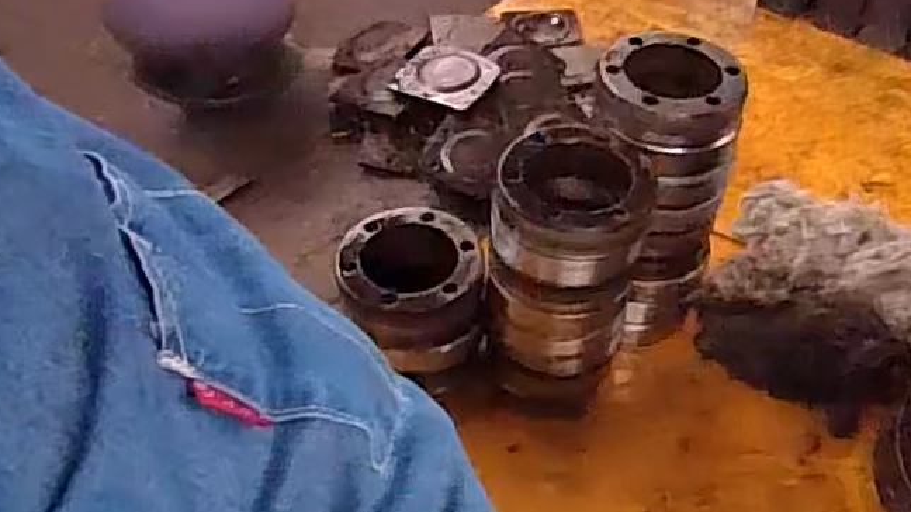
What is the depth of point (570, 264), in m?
0.886
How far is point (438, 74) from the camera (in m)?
1.367
